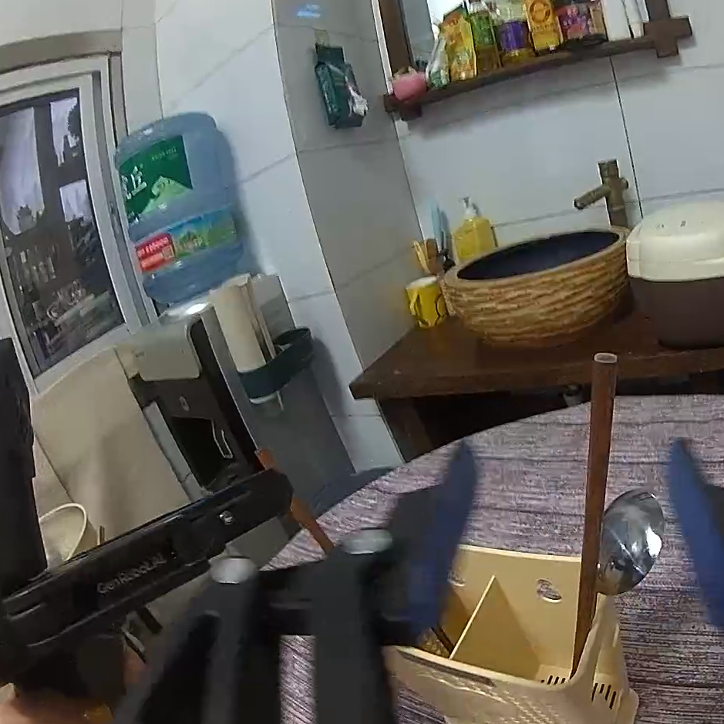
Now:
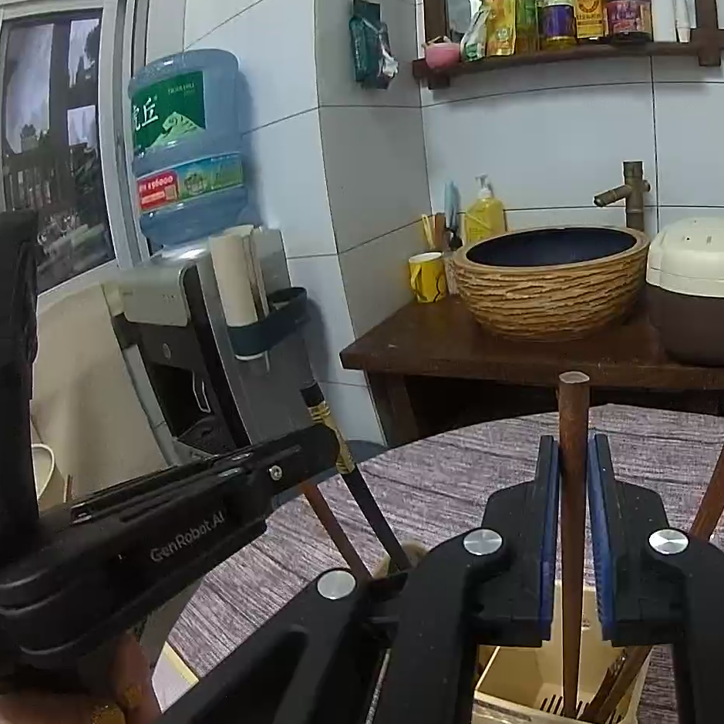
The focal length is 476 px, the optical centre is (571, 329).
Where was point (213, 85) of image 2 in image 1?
[194, 147]
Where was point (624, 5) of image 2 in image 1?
[573, 10]
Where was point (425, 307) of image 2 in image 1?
[428, 331]
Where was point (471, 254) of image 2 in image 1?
[462, 273]
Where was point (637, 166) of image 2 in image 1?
[612, 164]
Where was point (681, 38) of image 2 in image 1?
[635, 34]
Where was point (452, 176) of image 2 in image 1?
[437, 202]
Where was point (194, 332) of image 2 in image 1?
[207, 383]
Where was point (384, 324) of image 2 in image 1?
[389, 352]
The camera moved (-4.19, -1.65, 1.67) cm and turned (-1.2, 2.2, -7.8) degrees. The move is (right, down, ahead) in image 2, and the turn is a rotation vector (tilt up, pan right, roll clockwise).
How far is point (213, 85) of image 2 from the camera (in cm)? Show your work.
Same point in image 1: (194, 147)
Lens distortion: too large to triangulate
Depth ≈ 61.7 cm
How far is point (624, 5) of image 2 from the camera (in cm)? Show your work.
Same point in image 1: (573, 10)
Lens distortion: too large to triangulate
Depth ≈ 80.2 cm
